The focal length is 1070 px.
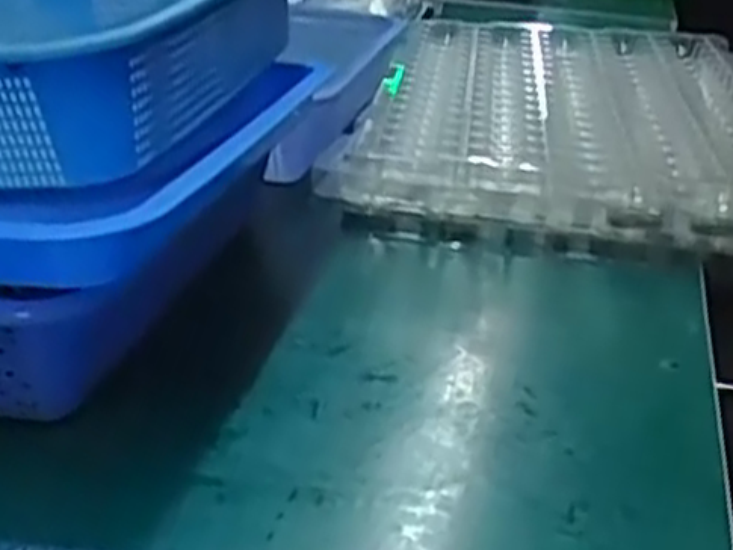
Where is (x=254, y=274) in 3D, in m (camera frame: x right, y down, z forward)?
(-0.082, -0.001, 0.833)

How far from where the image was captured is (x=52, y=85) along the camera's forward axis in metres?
0.564

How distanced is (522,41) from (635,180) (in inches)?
15.40

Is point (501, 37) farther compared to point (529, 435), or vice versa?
point (501, 37)

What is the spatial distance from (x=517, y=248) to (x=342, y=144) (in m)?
0.176

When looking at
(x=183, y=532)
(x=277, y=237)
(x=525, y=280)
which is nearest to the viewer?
(x=183, y=532)

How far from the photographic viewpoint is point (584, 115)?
0.919 m

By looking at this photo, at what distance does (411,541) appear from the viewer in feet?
1.588

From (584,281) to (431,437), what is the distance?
0.792 feet

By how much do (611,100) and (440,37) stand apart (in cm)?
27.3

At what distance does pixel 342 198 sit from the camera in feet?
2.629

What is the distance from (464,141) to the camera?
0.806 meters

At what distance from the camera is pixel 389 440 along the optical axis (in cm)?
55.9

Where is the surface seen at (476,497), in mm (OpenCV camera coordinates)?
(54, 108, 515)

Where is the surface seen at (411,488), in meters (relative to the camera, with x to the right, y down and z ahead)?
(0.023, 0.103, 0.520)

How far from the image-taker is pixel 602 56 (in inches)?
42.87

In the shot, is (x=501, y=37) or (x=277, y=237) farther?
(x=501, y=37)

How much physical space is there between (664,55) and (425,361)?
607 millimetres

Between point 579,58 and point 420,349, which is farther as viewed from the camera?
point 579,58

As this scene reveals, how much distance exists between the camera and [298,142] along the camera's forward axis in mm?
881

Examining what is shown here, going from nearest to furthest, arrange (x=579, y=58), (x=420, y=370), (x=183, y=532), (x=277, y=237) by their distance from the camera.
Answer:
(x=183, y=532) < (x=420, y=370) < (x=277, y=237) < (x=579, y=58)

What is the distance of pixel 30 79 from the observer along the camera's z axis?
0.559 meters

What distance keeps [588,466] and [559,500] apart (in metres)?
0.036
